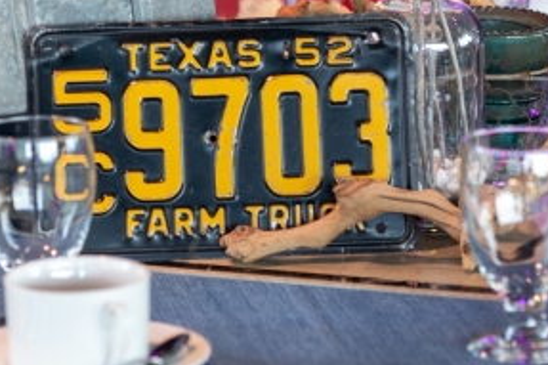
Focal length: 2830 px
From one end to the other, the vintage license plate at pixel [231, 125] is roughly 0.8 feet.
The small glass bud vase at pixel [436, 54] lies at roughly 6.4 feet from the camera.
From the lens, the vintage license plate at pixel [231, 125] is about 6.3 feet away.
